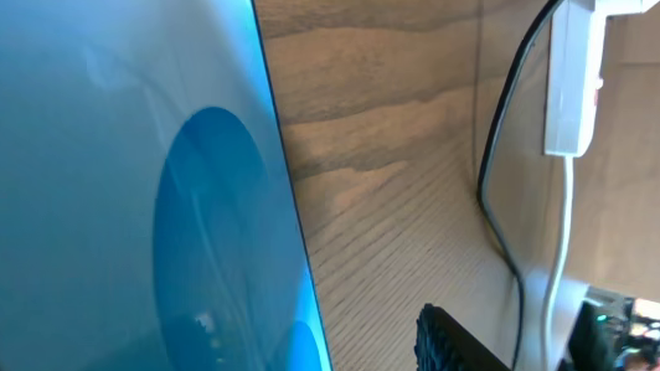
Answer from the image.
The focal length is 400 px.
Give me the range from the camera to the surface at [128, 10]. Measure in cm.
About 7.0 centimetres.
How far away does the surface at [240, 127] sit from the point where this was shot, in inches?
About 3.6 inches.
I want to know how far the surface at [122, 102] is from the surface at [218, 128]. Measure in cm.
About 2.1 centimetres.
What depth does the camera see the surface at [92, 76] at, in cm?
About 6.7 centimetres.
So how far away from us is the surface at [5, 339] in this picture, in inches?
About 2.5 inches.
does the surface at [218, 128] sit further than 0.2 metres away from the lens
No.
